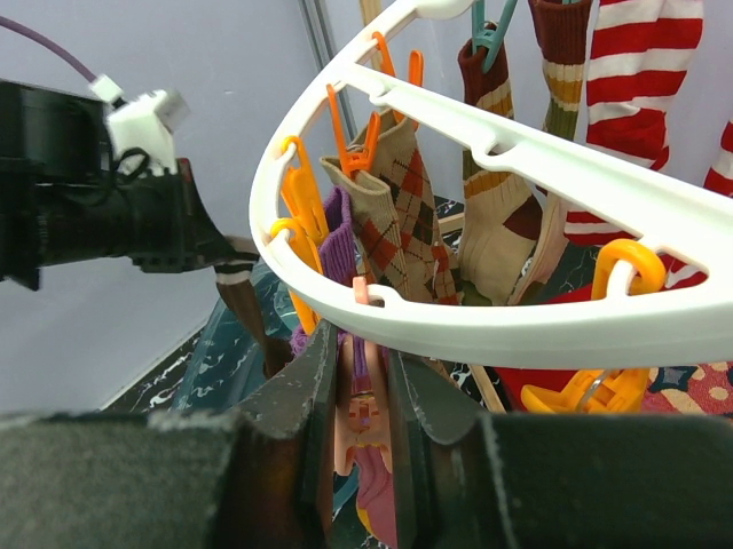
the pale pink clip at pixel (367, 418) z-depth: 12.6cm
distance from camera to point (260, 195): 20.6cm
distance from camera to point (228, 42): 65.6cm
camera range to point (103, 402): 70.2cm
